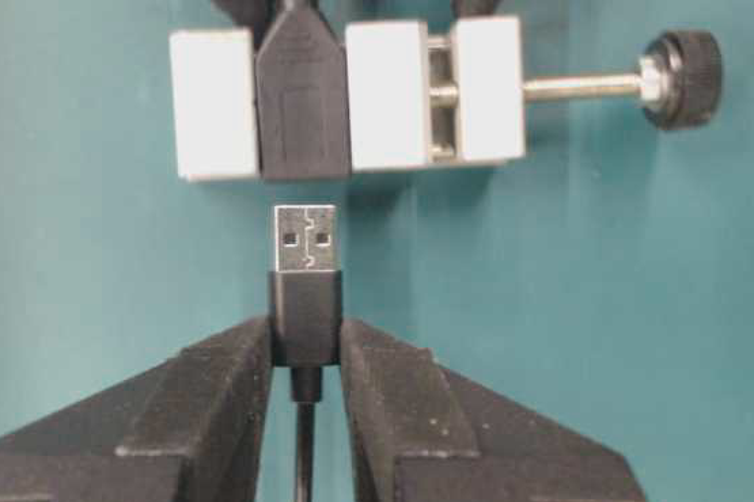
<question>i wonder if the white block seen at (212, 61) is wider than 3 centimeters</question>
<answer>No</answer>
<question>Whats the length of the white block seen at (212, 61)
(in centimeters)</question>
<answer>Approx. 3.1 centimeters</answer>
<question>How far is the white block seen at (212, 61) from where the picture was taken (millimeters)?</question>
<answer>Approx. 187 millimeters</answer>
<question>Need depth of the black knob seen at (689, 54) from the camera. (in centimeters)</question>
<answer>Approx. 19.0 centimeters</answer>
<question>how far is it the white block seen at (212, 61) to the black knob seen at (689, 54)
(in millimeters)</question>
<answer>Approx. 103 millimeters</answer>
